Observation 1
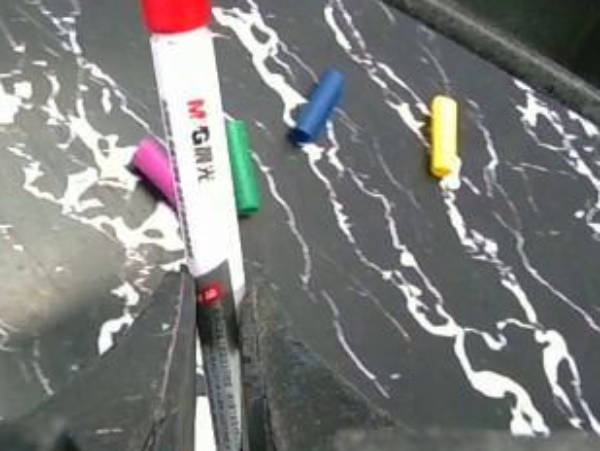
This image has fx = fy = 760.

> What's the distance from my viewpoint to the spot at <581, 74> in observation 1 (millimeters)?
117 mm, roughly.
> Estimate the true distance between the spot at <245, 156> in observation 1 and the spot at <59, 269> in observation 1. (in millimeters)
About 96 mm.
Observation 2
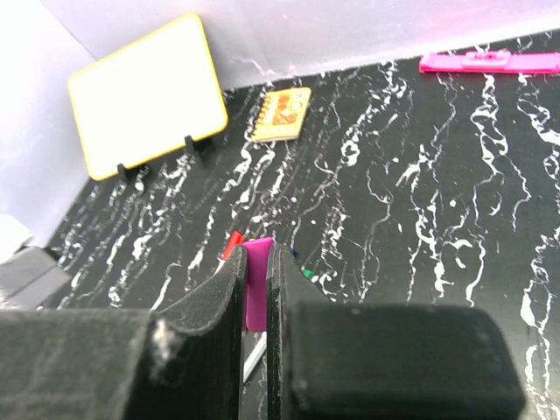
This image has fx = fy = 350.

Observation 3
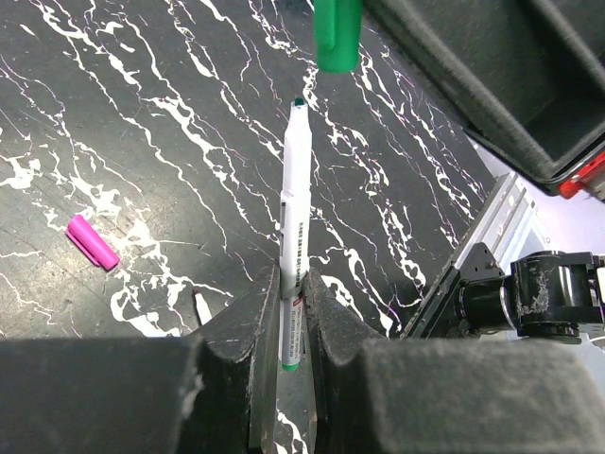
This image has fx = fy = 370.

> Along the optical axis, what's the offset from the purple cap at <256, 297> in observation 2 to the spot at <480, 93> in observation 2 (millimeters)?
The spot at <480, 93> in observation 2 is farther by 278 mm.
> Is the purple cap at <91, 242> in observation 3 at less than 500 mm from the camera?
yes
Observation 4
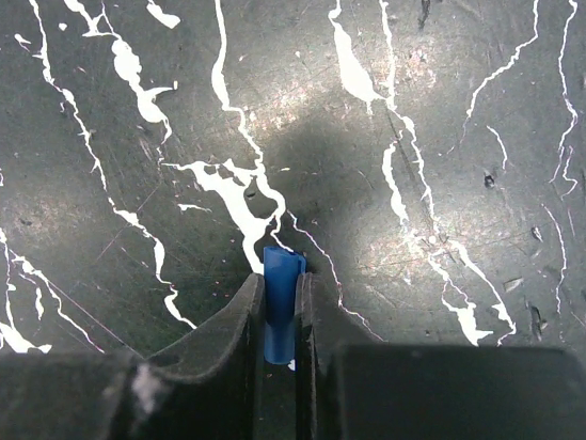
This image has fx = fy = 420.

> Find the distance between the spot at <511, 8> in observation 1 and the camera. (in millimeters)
That's 114 mm.
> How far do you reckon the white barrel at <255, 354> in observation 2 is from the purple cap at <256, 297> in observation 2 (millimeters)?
My estimate is 240 mm.
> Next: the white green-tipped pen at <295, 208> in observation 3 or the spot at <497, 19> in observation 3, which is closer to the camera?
The spot at <497, 19> in observation 3 is in front.
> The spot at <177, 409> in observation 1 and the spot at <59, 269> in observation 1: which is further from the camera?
The spot at <59, 269> in observation 1, it's more distant.
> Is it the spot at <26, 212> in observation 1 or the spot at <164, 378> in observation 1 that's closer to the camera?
That's the spot at <164, 378> in observation 1.
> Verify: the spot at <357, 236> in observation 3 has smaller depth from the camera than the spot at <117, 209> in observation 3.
no
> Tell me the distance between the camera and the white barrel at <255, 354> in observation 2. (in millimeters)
It's 352 mm away.
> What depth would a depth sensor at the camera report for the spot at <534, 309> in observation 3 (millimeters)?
Somewhere near 360 mm.
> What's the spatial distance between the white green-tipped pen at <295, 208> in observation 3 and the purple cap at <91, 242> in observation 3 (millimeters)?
Looks like 191 mm.
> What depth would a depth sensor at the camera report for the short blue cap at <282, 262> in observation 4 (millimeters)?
It's roughly 139 mm from the lens.
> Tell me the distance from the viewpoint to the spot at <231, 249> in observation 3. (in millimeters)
Depth: 315 mm.
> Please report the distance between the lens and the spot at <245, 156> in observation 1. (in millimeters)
About 337 mm.
